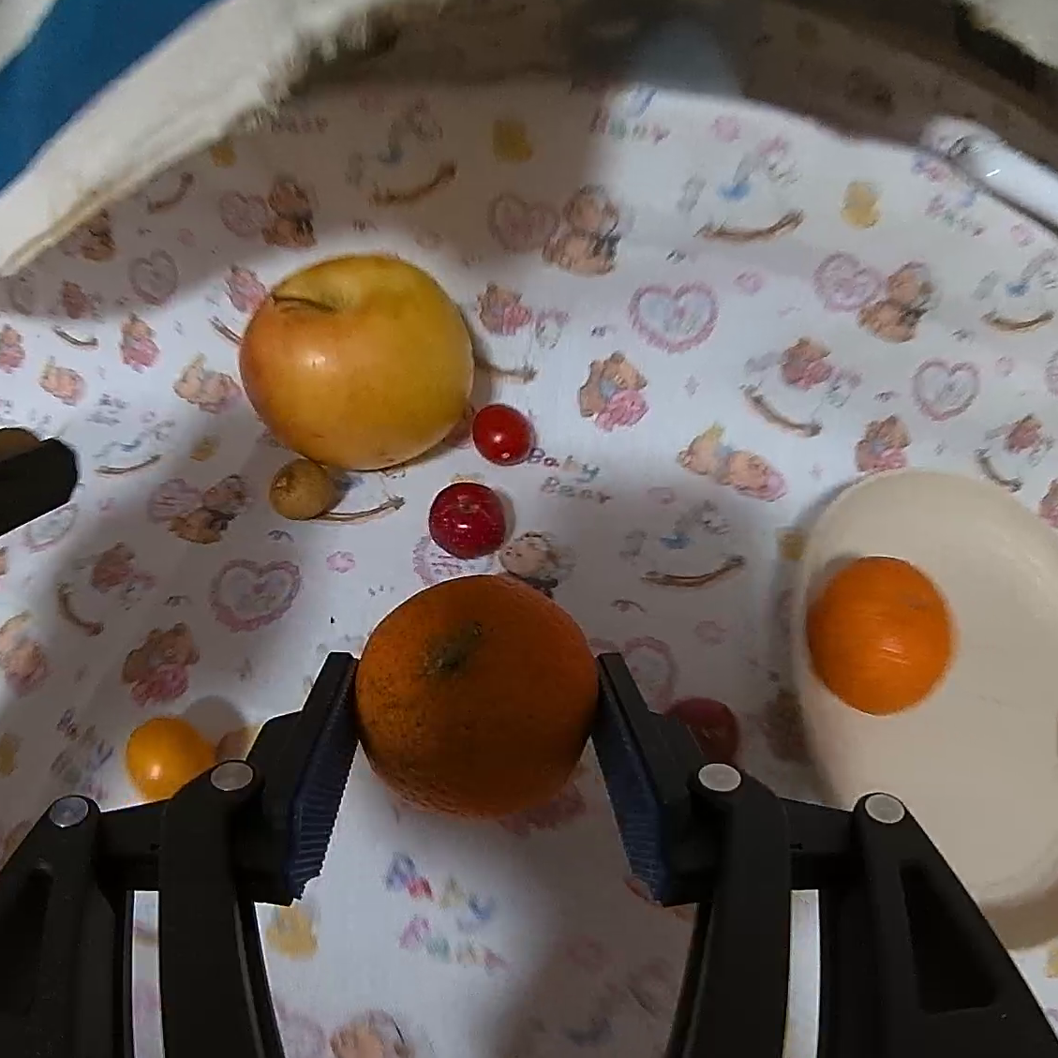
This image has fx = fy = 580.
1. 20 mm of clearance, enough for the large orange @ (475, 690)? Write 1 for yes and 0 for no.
0
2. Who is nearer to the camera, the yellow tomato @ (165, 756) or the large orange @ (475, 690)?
large orange
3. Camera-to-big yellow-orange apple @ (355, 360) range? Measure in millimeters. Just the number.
185
